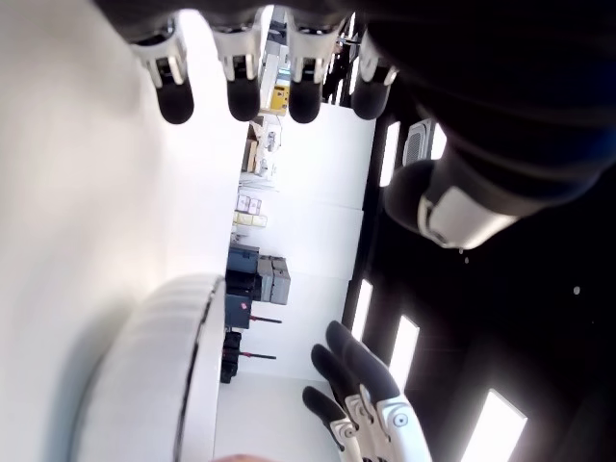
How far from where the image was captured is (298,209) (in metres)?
3.69

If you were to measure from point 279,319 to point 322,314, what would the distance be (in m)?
0.42

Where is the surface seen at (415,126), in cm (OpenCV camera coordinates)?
(84.6, -87.7, 296.9)

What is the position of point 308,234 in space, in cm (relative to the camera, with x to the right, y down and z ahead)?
(1.5, -4.2, 373.9)

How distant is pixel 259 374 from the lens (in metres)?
3.86

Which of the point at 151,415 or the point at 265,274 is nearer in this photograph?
the point at 151,415

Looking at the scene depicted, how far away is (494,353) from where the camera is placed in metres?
1.93

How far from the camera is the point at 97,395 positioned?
0.08 metres

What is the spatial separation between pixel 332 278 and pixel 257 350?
1042 mm

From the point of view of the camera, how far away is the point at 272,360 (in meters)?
3.91

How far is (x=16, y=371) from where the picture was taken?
63 mm

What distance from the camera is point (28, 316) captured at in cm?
6.9

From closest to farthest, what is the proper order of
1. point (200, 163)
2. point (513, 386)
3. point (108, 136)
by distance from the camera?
1. point (108, 136)
2. point (200, 163)
3. point (513, 386)

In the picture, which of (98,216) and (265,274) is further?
(265,274)

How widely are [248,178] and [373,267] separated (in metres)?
1.38

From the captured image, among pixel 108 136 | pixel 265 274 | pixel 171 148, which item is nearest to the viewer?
pixel 108 136

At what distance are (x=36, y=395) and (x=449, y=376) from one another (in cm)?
247.6

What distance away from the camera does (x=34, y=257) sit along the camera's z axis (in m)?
0.07

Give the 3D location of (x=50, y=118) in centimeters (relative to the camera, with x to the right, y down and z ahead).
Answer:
(-5.4, -2.5, 6.7)

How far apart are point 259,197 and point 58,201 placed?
3.60 m

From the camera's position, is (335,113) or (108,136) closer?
(108,136)

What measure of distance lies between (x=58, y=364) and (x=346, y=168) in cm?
364.6

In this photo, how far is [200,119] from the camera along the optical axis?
0.24m
